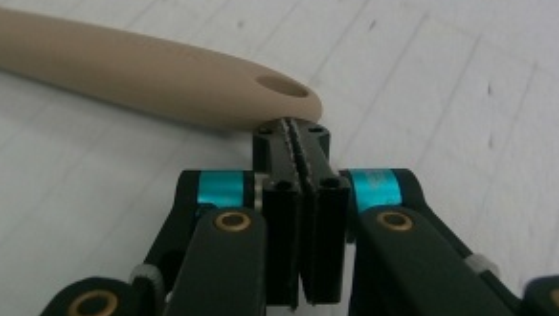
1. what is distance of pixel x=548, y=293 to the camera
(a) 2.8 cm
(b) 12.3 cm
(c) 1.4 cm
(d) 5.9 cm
(d) 5.9 cm
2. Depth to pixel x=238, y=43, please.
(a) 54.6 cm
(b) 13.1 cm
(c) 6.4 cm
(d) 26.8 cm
(b) 13.1 cm
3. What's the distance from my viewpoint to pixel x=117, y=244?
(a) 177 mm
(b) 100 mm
(b) 100 mm
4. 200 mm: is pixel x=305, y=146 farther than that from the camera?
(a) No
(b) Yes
(a) No
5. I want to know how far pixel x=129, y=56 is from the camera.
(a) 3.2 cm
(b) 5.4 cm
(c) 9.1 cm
(c) 9.1 cm
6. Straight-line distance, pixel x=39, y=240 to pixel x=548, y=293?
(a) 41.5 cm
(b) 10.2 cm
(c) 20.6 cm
(b) 10.2 cm
